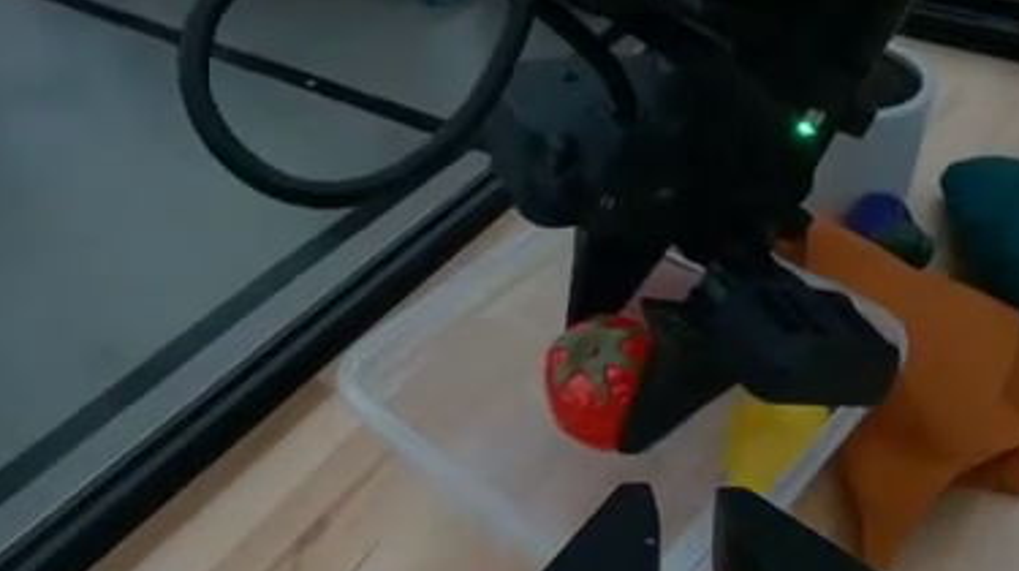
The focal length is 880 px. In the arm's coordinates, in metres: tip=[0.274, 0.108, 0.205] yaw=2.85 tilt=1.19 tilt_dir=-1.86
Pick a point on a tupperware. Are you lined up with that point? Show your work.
Tupperware: at (457, 414)
Spot straight below the gripper: below the image
Offset right in the image ≈ -0.080 m
Offset up in the image ≈ 0.225 m
Image right, in the arm's axes = (cos(yaw), sin(yaw)) = (cos(2.85), sin(2.85)) = (-0.958, 0.287)
Image up, in the arm's axes = (-sin(yaw), cos(yaw)) = (-0.287, -0.958)
Move = offset right * image right + offset up * image up = -0.080 * (-0.958, 0.287) + 0.225 * (-0.287, -0.958) = (0.012, -0.239) m
New position = tip + move = (0.274, 0.108) + (0.012, -0.239) = (0.286, -0.131) m
Distance to move = sqrt(0.012^2 + (-0.239)^2) = 0.239 m
Lined up (within 0.02 m)? 0.239 >= 0.02, so no
